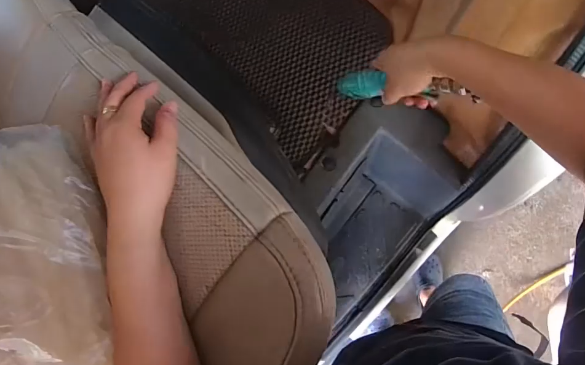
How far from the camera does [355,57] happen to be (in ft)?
2.212

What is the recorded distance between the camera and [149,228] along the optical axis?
257 mm

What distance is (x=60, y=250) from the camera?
0.247 metres

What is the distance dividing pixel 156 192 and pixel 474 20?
0.453 metres

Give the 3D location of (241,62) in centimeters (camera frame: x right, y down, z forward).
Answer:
(-9.8, -22.2, 67.5)

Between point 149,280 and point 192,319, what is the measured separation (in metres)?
0.060

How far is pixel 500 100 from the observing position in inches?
11.03

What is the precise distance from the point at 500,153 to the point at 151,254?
1.636 ft

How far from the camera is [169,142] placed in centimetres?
27.9

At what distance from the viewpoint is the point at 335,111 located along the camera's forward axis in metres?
0.664

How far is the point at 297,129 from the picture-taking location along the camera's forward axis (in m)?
0.669

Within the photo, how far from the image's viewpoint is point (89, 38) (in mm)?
354

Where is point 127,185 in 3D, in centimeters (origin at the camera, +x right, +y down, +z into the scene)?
(-11.8, 0.3, 25.2)

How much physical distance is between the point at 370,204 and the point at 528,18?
0.529 metres

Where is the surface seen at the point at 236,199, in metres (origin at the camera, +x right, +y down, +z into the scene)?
(-0.042, 0.013, 0.285)

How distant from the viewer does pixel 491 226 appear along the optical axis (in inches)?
46.51
